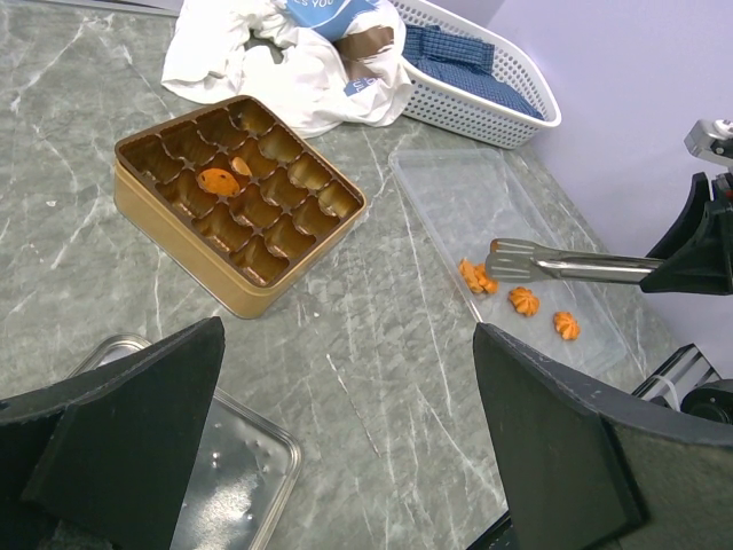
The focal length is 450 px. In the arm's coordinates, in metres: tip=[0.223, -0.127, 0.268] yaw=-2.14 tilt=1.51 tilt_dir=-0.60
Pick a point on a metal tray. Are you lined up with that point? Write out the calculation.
Metal tray: pixel (245, 472)
Spot straight below the gripper: (211, 476)
Gap right in the picture ≈ 0.026 m
Gap up in the picture ≈ 0.006 m
Picture right, in the arm's axes = (cos(yaw), sin(yaw)) = (cos(-2.14), sin(-2.14)) = (-0.539, -0.842)
Picture up, in the arm's axes = (-sin(yaw), cos(yaw)) = (0.842, -0.539)
Move = gap right · picture right + gap up · picture up = 0.026 · (-0.539, -0.842) + 0.006 · (0.842, -0.539) = (-0.009, -0.025) m
New position = tip + move = (0.223, -0.127) + (-0.009, -0.025) = (0.214, -0.152) m
Length of the move = √((-0.009)² + (-0.025)²) = 0.027 m
Lined up (within 0.02 m)? 0.027 ≥ 0.02, so no
